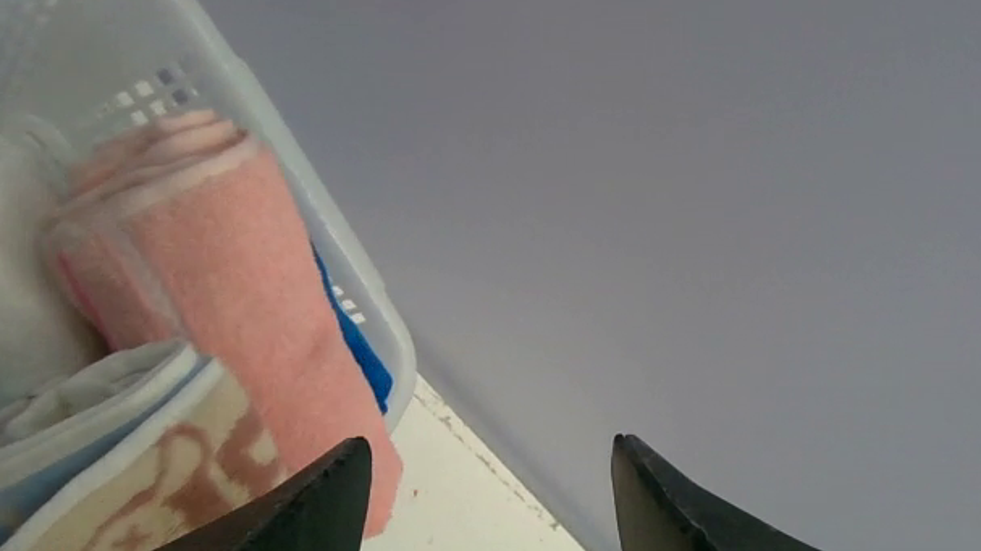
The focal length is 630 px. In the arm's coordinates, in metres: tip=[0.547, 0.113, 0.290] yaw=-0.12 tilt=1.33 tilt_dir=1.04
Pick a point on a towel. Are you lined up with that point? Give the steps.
Towel: at (181, 241)
Going straight down, the gripper lands at: (246, 456)
Error right in the image ≈ -0.018 m
Error up in the image ≈ 0.070 m
Image right, in the arm's axes = (cos(yaw), sin(yaw)) = (cos(-0.12), sin(-0.12)) = (0.993, -0.120)
Image up, in the arm's axes = (-sin(yaw), cos(yaw)) = (0.120, 0.993)
Move = error right × image right + error up × image up = -0.018 × (0.993, -0.120) + 0.070 × (0.120, 0.993) = (-0.009, 0.072) m
Target = tip + move = (0.547, 0.113) + (-0.009, 0.072) = (0.538, 0.185) m
Distance to move = √((-0.009)² + 0.072²) = 0.073 m
Lined up (within 0.02 m)? 0.073 ≥ 0.02, so no
